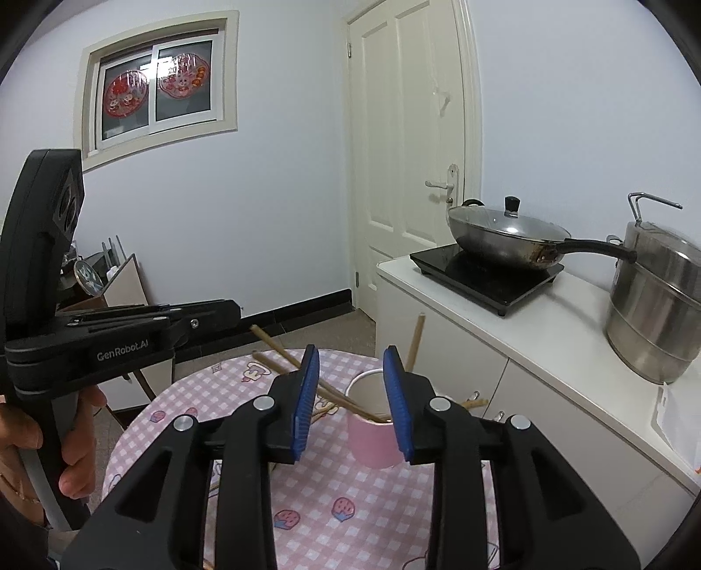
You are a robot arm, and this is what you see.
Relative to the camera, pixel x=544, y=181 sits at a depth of 62.3 cm.
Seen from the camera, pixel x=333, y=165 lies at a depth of 160.2 cm.
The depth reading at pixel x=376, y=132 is 128.5 cm.
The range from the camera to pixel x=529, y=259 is 45.3 cm.
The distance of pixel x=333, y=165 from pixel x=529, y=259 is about 142.8 cm.
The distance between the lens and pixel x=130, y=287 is 102.0 cm.
